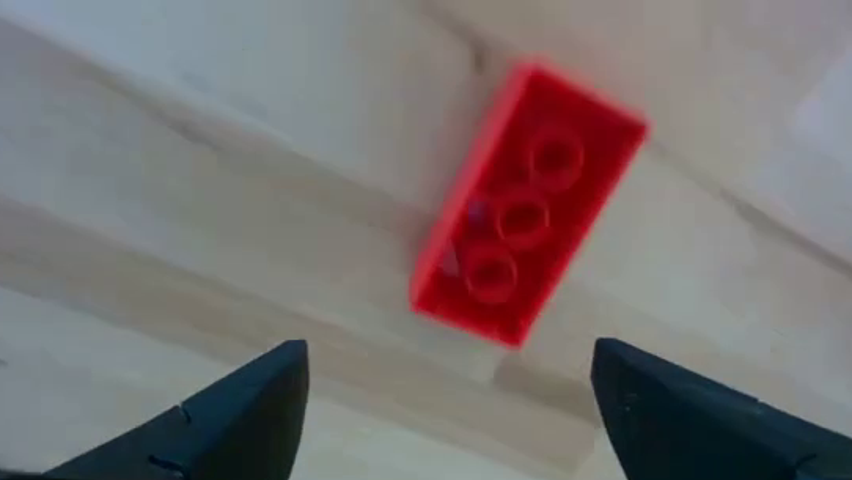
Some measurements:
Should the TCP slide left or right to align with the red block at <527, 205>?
right
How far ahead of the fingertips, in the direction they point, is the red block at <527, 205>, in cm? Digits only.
2.7
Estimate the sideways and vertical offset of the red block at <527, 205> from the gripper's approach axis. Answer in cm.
right: 1.6, up: 2.9
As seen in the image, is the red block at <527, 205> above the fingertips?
yes
